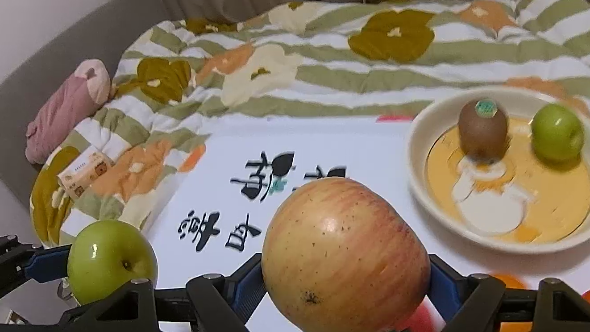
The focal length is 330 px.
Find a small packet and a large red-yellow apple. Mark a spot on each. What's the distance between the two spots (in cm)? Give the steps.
Small packet: pixel (86, 170), depth ≈ 67.5 cm
Large red-yellow apple: pixel (345, 258), depth ≈ 9.8 cm
Gap in the image plane ≈ 66.7 cm
Depth gap = 67.5 − 9.8 = 57.7 cm
Distance = √(gap in the image plane² + depth gap²) = √(66.7² + 57.7²) = 88.2 cm
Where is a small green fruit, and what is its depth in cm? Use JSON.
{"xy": [557, 134], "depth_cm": 24.2}
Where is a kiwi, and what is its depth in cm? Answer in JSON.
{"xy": [484, 129], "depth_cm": 27.2}
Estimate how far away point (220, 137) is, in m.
0.413
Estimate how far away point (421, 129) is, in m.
0.300
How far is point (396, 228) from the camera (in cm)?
10.8
